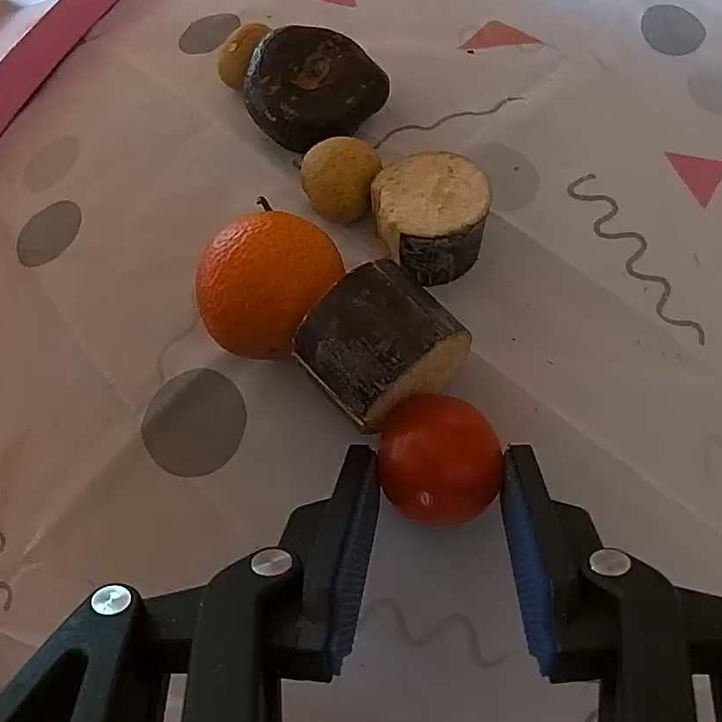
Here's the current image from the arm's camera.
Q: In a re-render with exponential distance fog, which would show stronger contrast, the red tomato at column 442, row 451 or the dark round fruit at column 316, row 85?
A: the red tomato
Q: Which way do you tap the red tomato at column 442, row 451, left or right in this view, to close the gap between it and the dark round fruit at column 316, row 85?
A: left
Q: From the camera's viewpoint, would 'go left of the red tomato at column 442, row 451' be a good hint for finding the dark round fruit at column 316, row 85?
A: yes
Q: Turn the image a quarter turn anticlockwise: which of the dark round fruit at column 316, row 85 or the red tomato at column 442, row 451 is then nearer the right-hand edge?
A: the red tomato
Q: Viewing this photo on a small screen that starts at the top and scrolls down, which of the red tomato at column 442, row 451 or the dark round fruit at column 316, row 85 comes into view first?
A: the dark round fruit
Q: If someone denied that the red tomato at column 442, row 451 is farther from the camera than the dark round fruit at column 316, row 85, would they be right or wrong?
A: right
